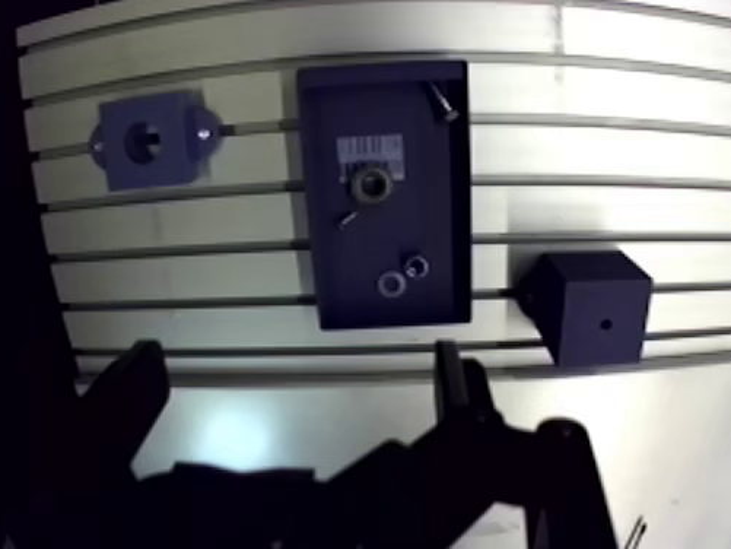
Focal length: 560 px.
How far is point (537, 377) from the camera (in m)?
0.498
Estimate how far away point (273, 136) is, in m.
0.428
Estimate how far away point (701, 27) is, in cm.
39.0
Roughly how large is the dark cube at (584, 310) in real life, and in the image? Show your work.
Physical span ~ 9.3 cm
Endpoints: (582, 253), (586, 366)
Apparent span = sqrt((586 - 582)**2 + (366 - 253)**2) = 113 px
